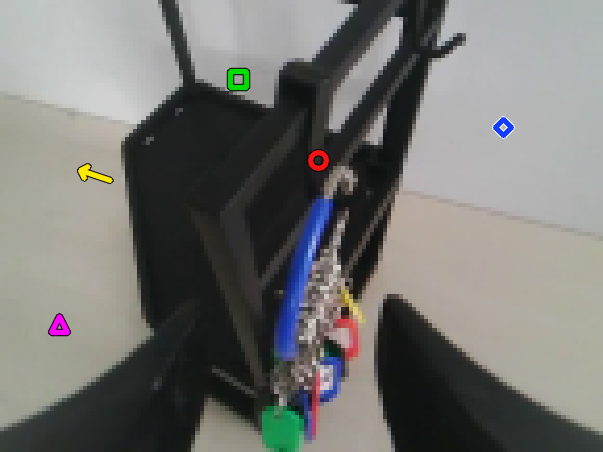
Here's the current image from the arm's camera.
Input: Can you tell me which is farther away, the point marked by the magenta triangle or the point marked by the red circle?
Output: point marked by the magenta triangle
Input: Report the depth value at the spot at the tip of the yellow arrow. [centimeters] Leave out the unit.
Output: 64.1
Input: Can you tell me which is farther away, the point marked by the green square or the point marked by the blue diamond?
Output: point marked by the green square
